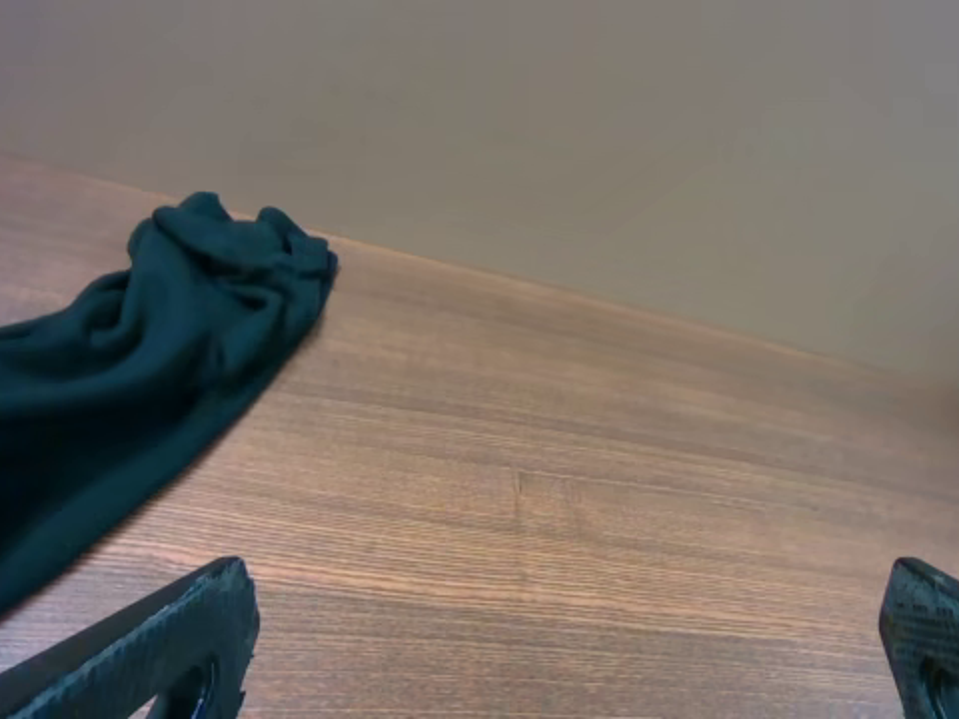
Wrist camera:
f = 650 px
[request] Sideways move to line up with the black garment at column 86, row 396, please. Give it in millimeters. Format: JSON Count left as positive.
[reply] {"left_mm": 208}
